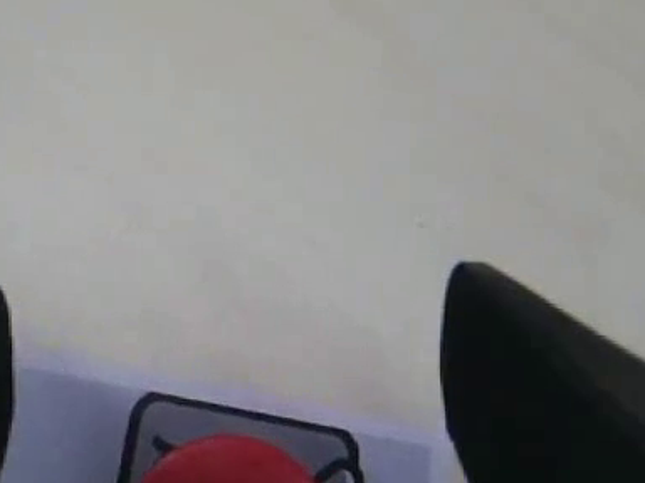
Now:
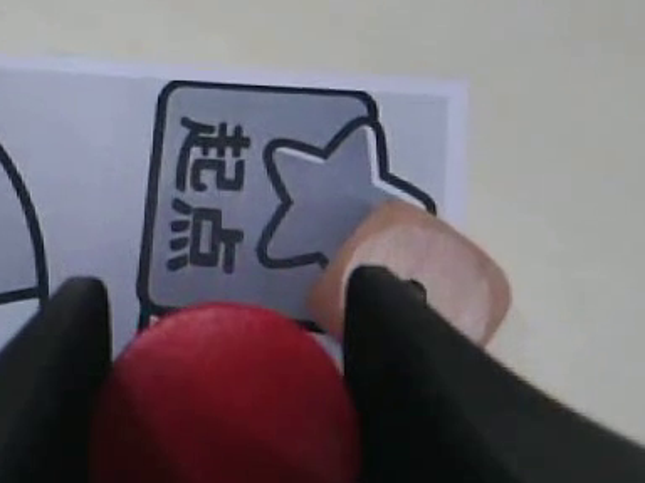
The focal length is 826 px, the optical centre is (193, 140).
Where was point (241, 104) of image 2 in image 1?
[219, 426]
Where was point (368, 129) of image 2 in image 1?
[348, 475]
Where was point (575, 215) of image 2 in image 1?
out of view
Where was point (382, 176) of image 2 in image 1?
out of view
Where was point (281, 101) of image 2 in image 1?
[260, 430]
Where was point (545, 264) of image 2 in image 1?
out of view
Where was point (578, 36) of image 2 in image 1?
hidden
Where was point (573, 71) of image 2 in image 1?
hidden
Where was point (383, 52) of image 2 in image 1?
[369, 389]
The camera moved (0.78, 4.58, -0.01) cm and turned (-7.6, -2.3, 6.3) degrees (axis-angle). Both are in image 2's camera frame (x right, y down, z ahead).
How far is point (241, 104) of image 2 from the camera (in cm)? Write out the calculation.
In image 1: (219, 426)
Lens distortion: small
With the camera's turn undone = (219, 426) rotated by (7.6, 2.3, -6.3) degrees = (275, 303)
Disparity in y = 303 - 104 = 199 px
Pixels from centre = 303 - 140 = 163 px
Depth = (focal length · move down - pixels from centre · move ahead) / disparity = (826 · 4.58 - 163 · (-0.01)) / 199 = (3783.08 - (-1.63)) / 199 = 3784.71 / 199 = 19.0 cm
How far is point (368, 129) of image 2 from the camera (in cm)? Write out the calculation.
In image 1: (348, 475)
Lens distortion: small
With the camera's turn undone = (348, 475) rotated by (7.6, 2.3, -6.3) degrees = (404, 336)
Disparity in y = 336 - 129 = 207 px
Pixels from centre = 336 - 140 = 196 px
Depth = (focal length · move down - pixels from centre · move ahead) / disparity = (826 · 4.58 - 196 · (-0.01)) / 207 = (3783.08 - (-1.96)) / 207 = 3785.04 / 207 = 18.3 cm
